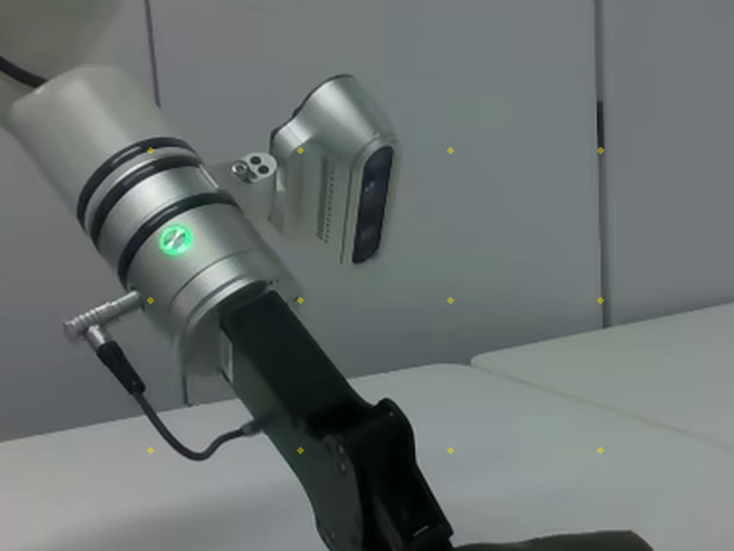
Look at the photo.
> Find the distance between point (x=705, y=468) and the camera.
Around 26.8 inches.
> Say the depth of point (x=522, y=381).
Around 36.0 inches.
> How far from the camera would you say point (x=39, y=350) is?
Around 41.6 inches.
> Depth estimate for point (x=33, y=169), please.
Around 40.6 inches.
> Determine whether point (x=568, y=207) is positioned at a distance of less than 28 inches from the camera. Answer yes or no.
No.
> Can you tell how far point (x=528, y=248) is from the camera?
Around 42.5 inches.
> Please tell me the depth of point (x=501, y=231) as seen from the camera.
Around 42.3 inches.
